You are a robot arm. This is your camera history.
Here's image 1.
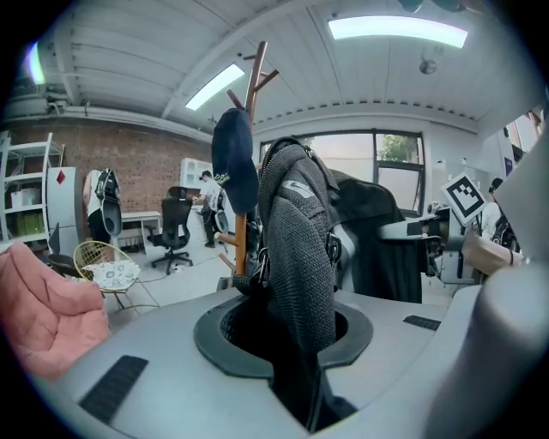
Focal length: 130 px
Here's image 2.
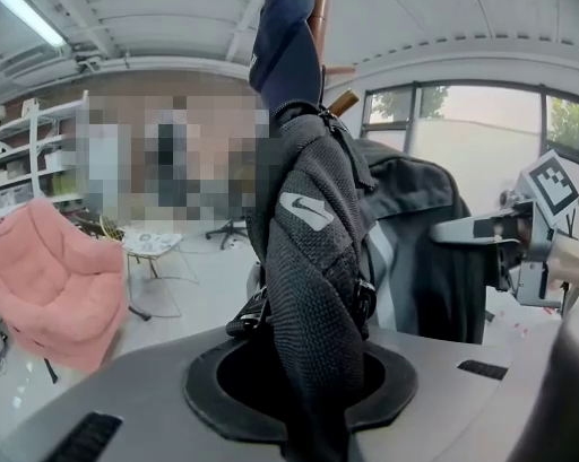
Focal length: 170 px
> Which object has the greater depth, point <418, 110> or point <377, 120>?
point <377, 120>
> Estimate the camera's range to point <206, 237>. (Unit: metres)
2.12
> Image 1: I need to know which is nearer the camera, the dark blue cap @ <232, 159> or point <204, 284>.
dark blue cap @ <232, 159>
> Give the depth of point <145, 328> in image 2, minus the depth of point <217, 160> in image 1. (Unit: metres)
0.53
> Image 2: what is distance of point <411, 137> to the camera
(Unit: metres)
1.92
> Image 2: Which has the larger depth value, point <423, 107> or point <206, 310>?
point <423, 107>
